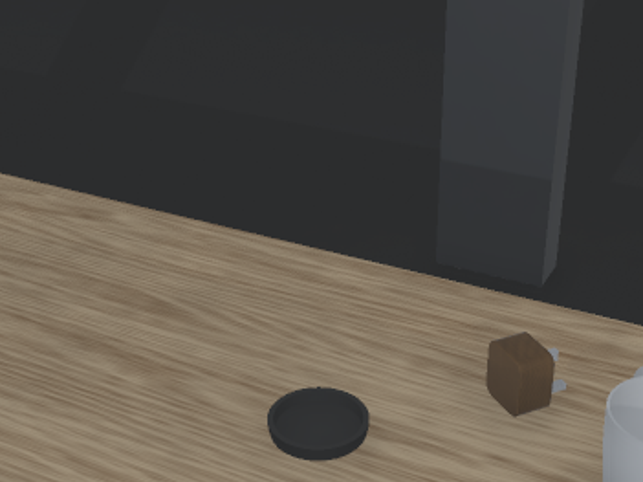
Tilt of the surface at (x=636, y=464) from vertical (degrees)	2 deg
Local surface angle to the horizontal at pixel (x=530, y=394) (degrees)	90 deg
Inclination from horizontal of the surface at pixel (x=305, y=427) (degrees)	0 deg
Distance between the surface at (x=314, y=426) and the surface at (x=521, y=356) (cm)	14 cm
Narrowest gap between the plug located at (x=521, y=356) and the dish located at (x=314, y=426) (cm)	9 cm
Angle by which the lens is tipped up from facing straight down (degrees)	61 deg
